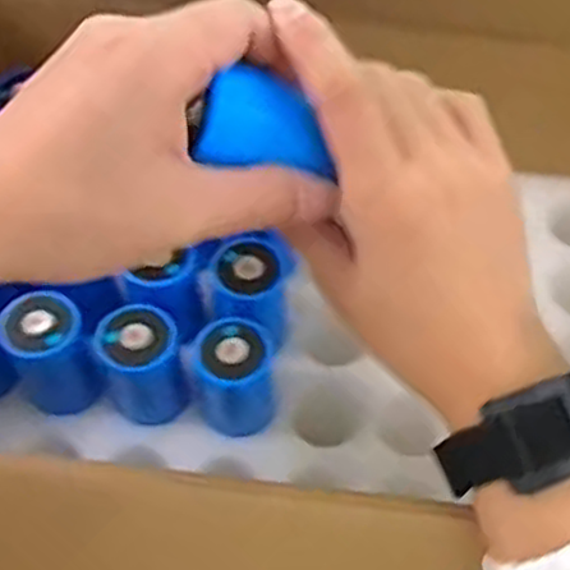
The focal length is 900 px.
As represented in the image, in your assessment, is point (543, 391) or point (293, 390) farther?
point (293, 390)

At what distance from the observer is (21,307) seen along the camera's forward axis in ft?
1.541

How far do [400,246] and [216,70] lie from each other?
0.281ft

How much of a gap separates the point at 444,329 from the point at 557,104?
284 millimetres

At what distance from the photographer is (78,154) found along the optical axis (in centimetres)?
29.1

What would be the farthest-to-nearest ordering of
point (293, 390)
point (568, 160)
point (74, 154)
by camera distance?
point (568, 160)
point (293, 390)
point (74, 154)

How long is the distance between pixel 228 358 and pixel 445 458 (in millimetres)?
147

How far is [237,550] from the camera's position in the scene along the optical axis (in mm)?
360

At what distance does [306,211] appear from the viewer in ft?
1.086

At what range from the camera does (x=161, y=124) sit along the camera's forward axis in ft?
0.963

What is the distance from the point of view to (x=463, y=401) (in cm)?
31.5

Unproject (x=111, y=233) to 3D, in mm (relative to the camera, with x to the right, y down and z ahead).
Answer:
(-57, -17, 301)

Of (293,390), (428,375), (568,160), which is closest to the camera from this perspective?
(428,375)

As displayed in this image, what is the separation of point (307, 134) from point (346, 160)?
0.033 metres

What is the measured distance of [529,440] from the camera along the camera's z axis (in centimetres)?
30.5

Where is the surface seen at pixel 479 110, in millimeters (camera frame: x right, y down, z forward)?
(77, -68, 354)

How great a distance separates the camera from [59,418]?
1.648 ft

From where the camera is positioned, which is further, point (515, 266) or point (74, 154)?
point (515, 266)

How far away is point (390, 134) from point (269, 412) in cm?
22.3

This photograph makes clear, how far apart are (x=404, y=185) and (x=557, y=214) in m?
0.300

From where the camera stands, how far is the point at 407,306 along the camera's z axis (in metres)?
0.319

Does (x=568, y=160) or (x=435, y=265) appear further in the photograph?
(x=568, y=160)

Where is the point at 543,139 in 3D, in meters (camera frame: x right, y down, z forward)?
(0.164, -0.092, 0.568)
